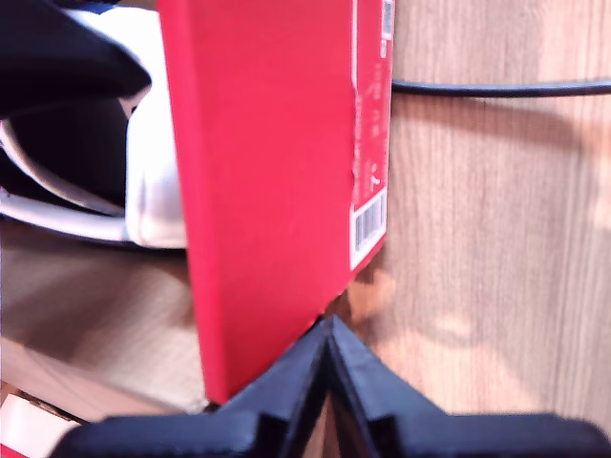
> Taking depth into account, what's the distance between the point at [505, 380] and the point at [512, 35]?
Estimated: 136 millimeters.
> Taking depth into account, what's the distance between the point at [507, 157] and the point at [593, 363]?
Estimated: 86 millimeters.
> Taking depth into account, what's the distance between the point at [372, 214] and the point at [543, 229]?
Estimated: 66 millimeters.
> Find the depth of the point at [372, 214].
The point at [372, 214] sits about 148 millimeters away.
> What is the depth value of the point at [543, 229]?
About 161 millimeters.
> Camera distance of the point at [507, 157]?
Depth: 159 millimeters.
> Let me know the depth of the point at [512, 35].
About 147 millimeters from the camera.
